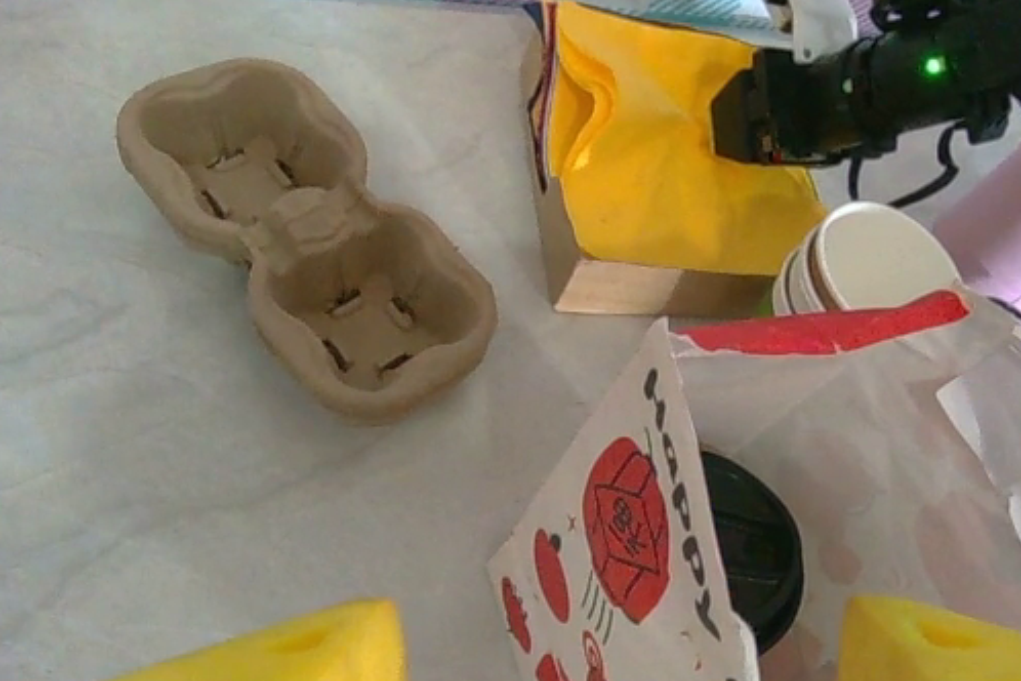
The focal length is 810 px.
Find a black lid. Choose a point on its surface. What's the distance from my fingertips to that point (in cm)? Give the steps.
Where the fingertips would meet: at (620, 641), depth: about 9.3 cm
Black lid: at (759, 542), depth: about 32.1 cm
Forward = object depth - fingertip depth = 32.1 - 9.3 = 22.8 cm
Right of the fingertips: about 5.7 cm
Down from the fingertips: about 4.7 cm
Total distance = sqrt(forward^2 + right^2 + down^2) = sqrt(22.8^2 + 5.7^2 + 4.7^2) = 24.0 cm
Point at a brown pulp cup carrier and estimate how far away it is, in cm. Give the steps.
Location: (308, 232)
Edges: (173, 76), (442, 388)
Size in pixels = sqrt((442 - 173)^2 + (388 - 76)^2) = 412 px
Real size: about 21.4 cm
Depth = focal length * real size / size in pixels = 810 * 21.4 / 412 = 42.1 cm
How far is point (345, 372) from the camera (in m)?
0.413
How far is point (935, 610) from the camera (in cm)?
8.4
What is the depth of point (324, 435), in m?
0.412
